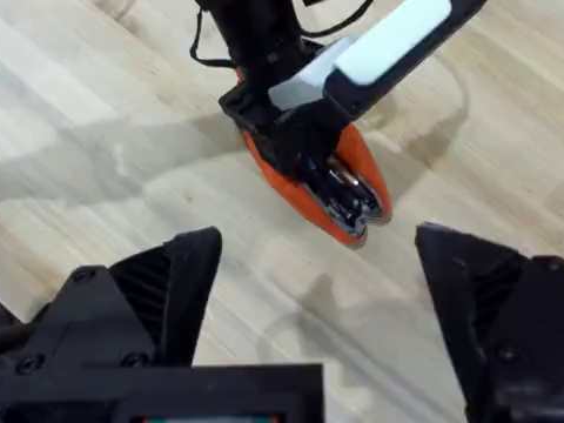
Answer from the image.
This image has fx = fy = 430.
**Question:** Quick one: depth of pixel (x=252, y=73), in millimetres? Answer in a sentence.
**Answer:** Looking through the camera, pixel (x=252, y=73) is about 350 millimetres away.

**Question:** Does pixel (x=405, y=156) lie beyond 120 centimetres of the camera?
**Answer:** No.

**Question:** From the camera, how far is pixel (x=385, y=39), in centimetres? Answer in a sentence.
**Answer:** The z-distance from the camera to pixel (x=385, y=39) is 23.4 centimetres.

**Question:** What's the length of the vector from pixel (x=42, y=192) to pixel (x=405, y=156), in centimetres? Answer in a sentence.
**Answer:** The distance separating pixel (x=42, y=192) and pixel (x=405, y=156) is roughly 45.7 centimetres.

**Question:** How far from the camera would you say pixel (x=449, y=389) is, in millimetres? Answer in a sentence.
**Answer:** The range from the camera to pixel (x=449, y=389) is 479 millimetres.

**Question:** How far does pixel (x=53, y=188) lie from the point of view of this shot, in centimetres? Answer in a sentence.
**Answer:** In this image, the depth of pixel (x=53, y=188) is roughly 56.6 centimetres.

